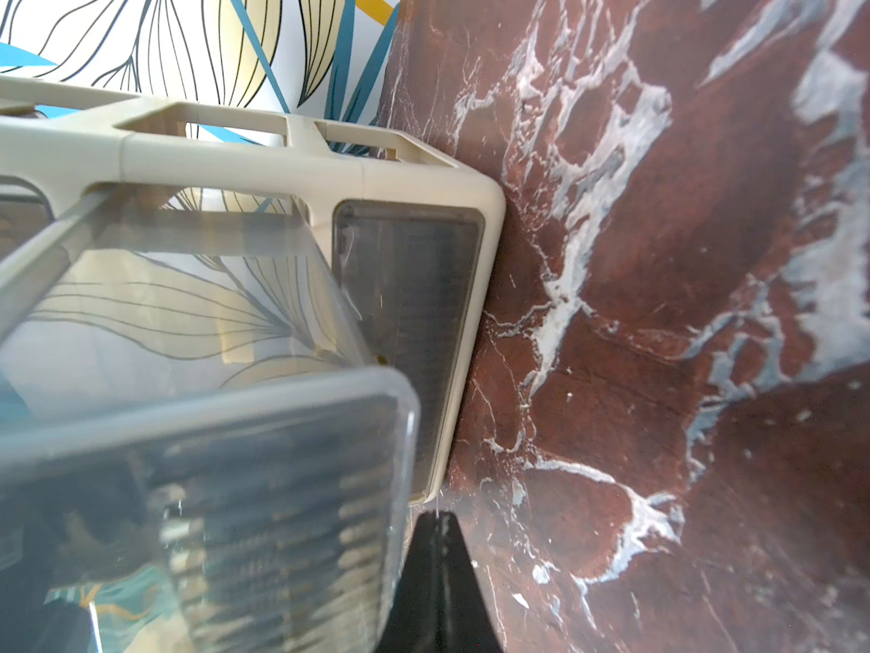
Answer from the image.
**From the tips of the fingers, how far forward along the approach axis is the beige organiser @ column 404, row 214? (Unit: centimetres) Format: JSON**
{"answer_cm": 9.3}

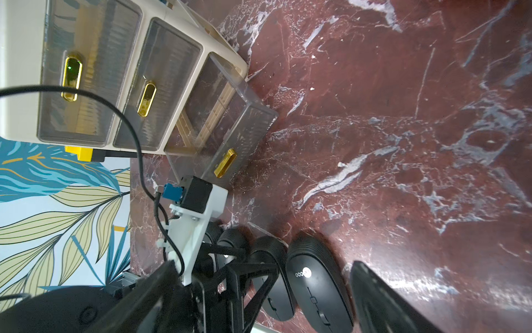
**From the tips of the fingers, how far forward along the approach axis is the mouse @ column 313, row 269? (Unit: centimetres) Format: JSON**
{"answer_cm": 7.3}

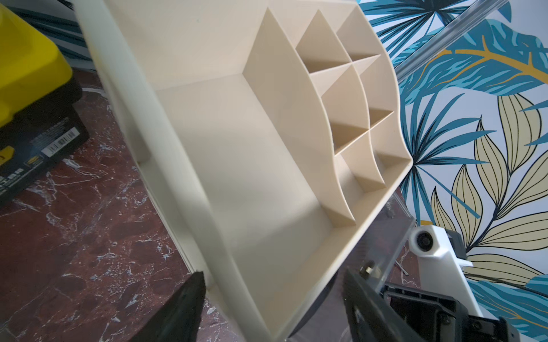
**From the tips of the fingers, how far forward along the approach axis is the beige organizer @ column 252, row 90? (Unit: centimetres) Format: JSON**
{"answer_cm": 11.8}

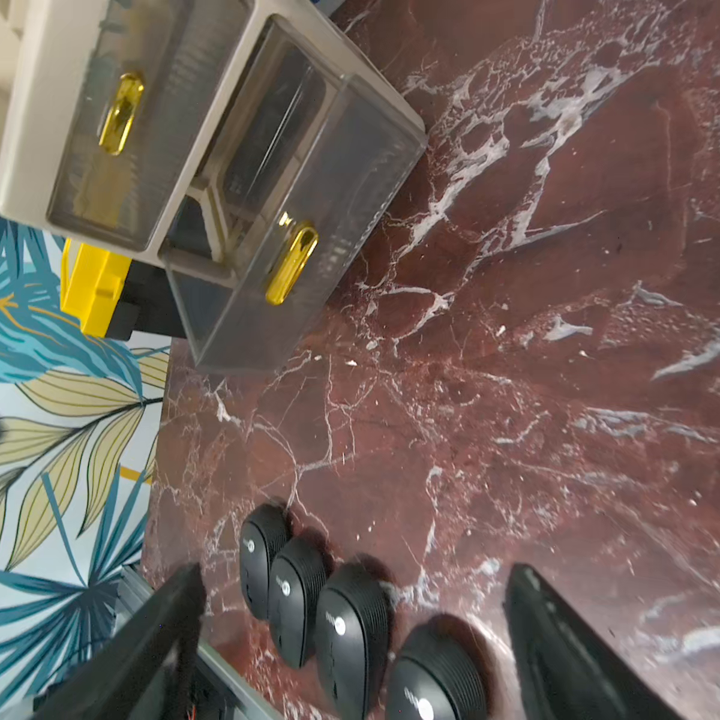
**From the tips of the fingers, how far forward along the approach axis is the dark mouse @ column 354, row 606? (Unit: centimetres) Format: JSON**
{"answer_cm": 12.0}

